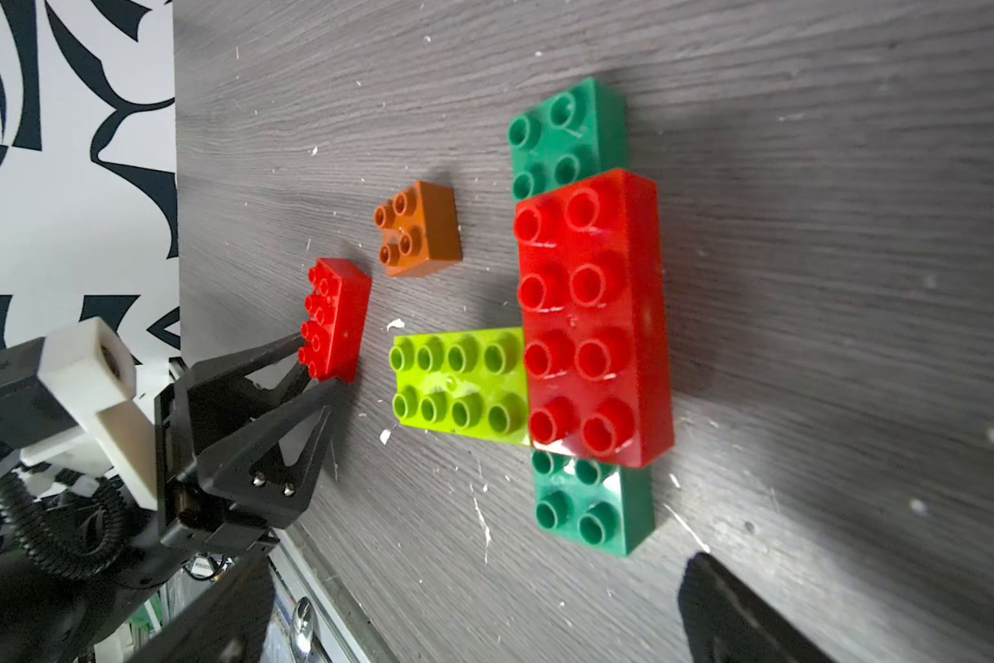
**In the wrist cam, what up/down offset separates the end effector's pointing axis from the orange-brown square brick at pixel (418, 226)? No need to be exact.**
40 mm up

**distance left right from fingers to the dark green lego brick at pixel (594, 500)? No need to be exact.**
32 mm right

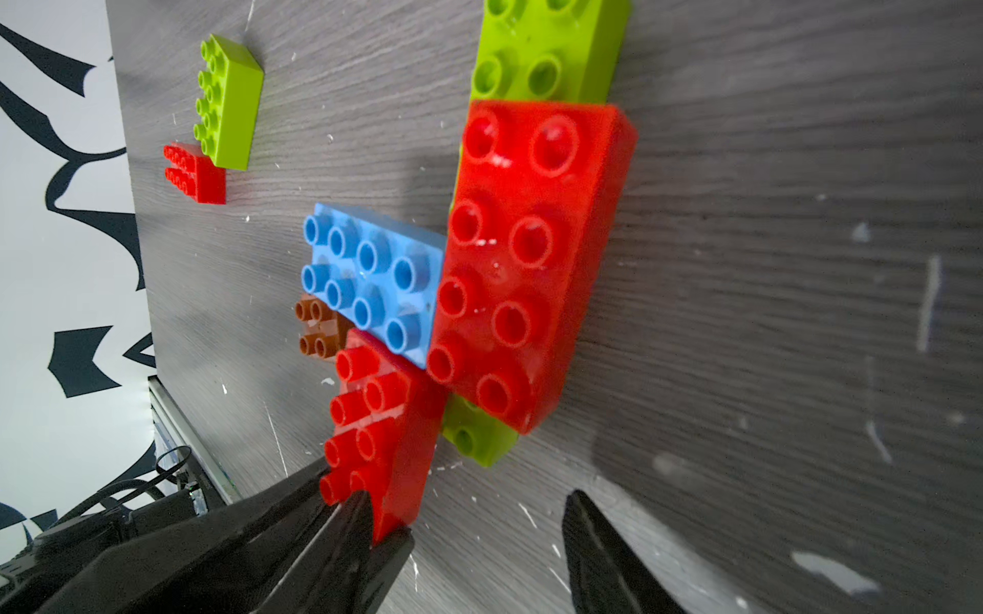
**In the wrist cam, what up/down offset separates the end effector's pointing axis from the bottom lime brick at pixel (489, 446)? No need to be exact.**
6 mm up

**distance left right from fingers to the blue brick at pixel (374, 269)? No need to be exact.**
29 mm left

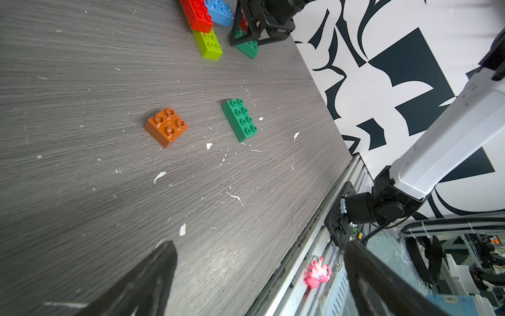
**In the wrist cam, what up/down offset separates the end effector's pointing axis from the lime green brick at pixel (209, 46)? No need to be exact.**
102 mm up

**distance left right from fingers to the lime green brick at pixel (209, 46)? No need to be exact.**
80 mm left

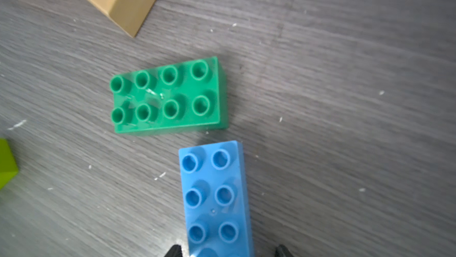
**In the wrist cam, what up/down offset separates the end effector's pointing axis from the lime green studded brick at pixel (172, 98)? No need to be exact.**
71 mm up

**distance left right from fingers to the blue brick at pixel (212, 163)? No need to be exact.**
10 mm left

